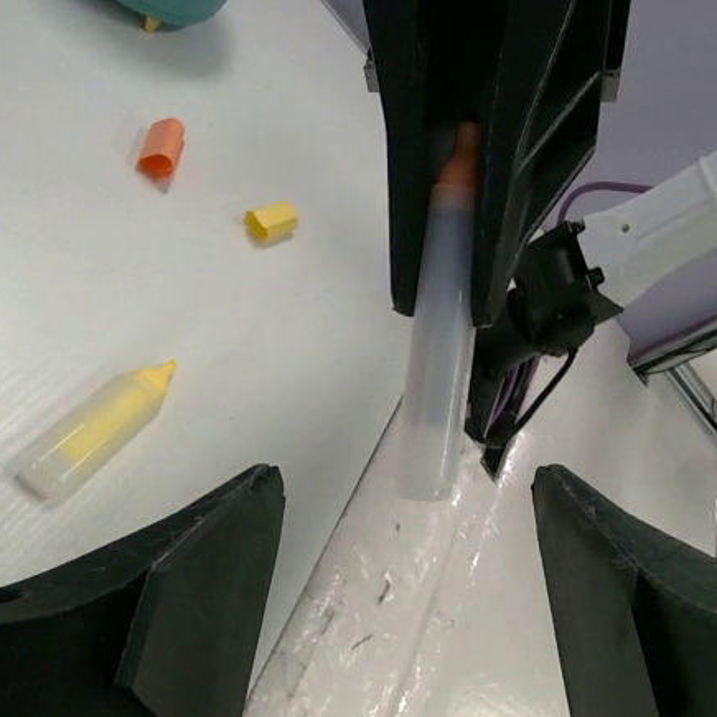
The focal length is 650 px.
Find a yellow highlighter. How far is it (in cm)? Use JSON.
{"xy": [61, 460], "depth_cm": 30.1}
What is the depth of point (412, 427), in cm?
16.0
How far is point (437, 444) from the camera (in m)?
0.158
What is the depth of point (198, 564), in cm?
9.9
